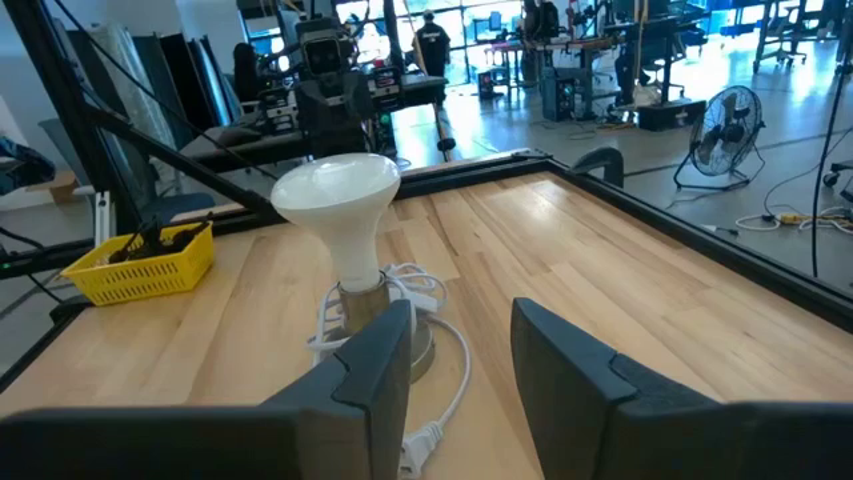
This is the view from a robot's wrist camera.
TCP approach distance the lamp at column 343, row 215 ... 18.5 centimetres
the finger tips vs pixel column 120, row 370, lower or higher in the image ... higher
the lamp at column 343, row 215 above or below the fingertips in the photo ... above
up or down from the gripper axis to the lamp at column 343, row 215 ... down
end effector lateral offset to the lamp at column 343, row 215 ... 6.6 centimetres left
